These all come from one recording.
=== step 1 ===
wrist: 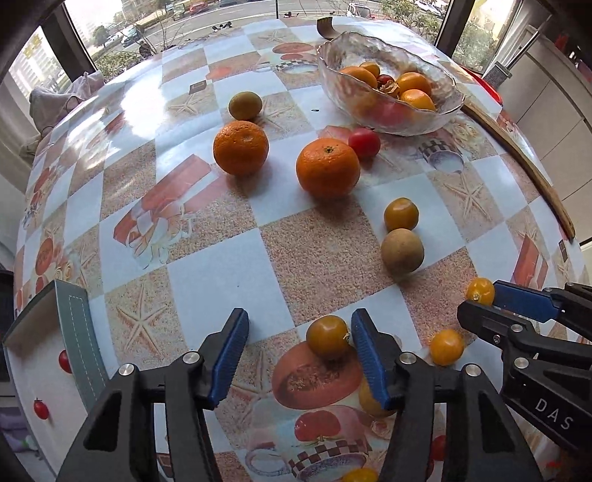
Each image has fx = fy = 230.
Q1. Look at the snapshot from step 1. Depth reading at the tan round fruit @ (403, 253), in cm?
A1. 11.3 cm

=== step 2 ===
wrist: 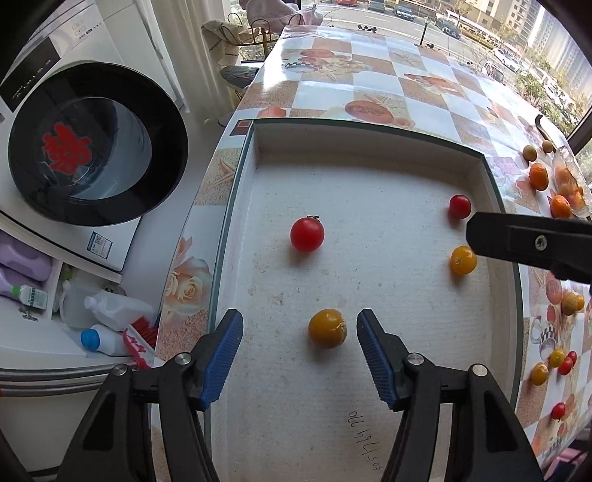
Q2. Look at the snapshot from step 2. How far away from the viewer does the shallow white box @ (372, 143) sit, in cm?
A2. 17.0 cm

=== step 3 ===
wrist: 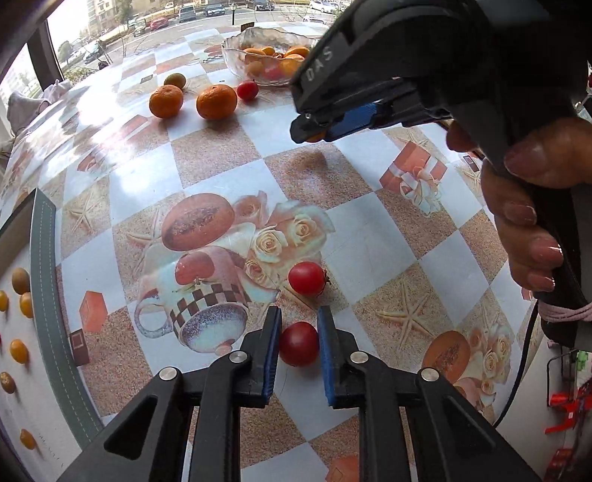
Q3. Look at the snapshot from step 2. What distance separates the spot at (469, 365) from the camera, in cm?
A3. 11.7 cm

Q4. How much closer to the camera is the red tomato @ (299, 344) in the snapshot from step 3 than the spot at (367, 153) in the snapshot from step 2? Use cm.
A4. 7.5 cm

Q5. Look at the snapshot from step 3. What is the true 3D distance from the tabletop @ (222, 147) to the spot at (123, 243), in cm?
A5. 10.9 cm

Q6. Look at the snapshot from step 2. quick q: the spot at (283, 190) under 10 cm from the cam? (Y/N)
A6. N

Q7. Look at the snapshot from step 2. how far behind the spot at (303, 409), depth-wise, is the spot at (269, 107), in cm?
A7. 10.3 cm

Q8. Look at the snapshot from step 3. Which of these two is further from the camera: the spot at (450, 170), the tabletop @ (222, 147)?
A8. The spot at (450, 170)

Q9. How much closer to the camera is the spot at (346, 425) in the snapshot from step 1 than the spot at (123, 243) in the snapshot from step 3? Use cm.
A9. 3.3 cm

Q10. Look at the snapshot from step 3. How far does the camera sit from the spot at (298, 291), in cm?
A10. 12.7 cm

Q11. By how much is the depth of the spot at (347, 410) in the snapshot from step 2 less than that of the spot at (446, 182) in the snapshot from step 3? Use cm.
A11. 8.1 cm

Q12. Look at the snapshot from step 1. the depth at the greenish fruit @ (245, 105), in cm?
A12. 15.6 cm

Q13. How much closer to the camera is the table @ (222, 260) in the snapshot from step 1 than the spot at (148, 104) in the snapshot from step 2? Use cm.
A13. 16.6 cm

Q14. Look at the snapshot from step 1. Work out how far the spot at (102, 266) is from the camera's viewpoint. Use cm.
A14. 13.3 cm

